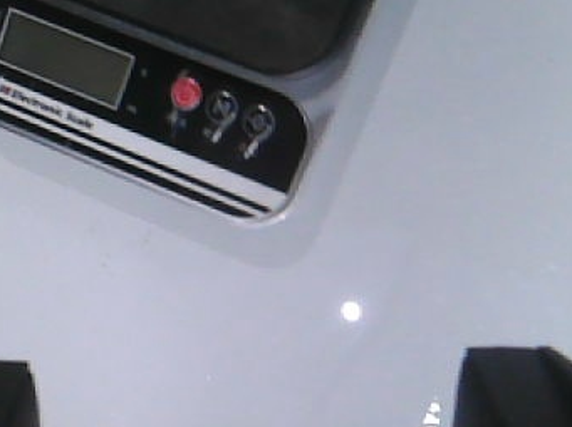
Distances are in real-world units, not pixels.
[request] Pixel <242, 215> from pixel <443, 159>, distance?
[reply] About 3.0 inches.
[request] what is distance between pixel <535, 178> and pixel <36, 226>
[reply] About 7.7 inches.
[request] Depth to pixel <242, 215>, please.
[reply] About 11.7 inches.
[request] distance camera pixel <36, 226>
[reply] About 13.3 inches.
[request] What's the distance to pixel <133, 426> from the camera position?
[reply] About 13.2 inches.
[request] For this image, determine the depth of pixel <467, 190>.
[reply] About 12.0 inches.
